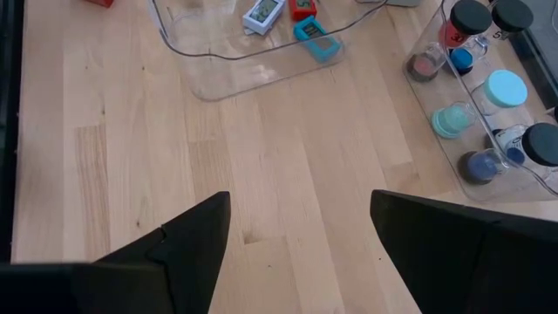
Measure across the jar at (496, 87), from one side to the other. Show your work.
Actual size ≈ 4.0 cm
Opposite edges: (489, 75), (508, 107)
Apparent size = √((508 - 489)² + (107 - 75)²) = 37 px
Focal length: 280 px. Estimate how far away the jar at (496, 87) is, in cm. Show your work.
Depth = focal length · actual size / apparent size = 280 · 4.0 / 37 = 30.3 cm
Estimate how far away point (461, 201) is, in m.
0.364
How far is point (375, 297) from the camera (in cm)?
31.6
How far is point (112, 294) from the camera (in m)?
0.042
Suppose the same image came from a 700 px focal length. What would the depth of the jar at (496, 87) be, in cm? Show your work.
Depth = focal length · actual size / apparent size = 700 · 4.0 / 37 = 75.7 cm
